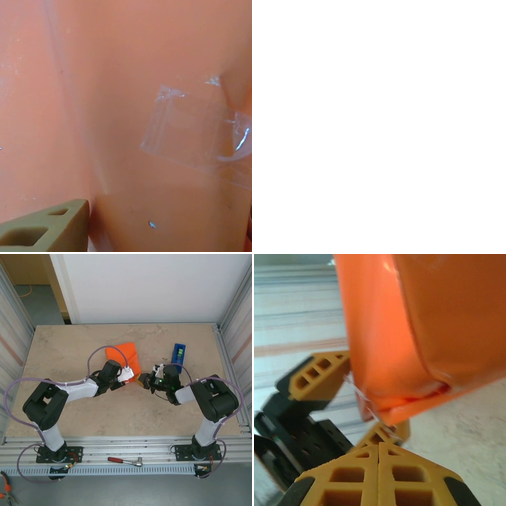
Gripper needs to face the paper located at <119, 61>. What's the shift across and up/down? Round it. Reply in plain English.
To point right at the paper located at <119, 61>, I need to shift 2cm to the left and 5cm up.

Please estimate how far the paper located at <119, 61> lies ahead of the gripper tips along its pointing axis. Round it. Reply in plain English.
Projected onto the approach axis, the distance from the fingertips to the paper located at <119, 61> comes to 2cm.

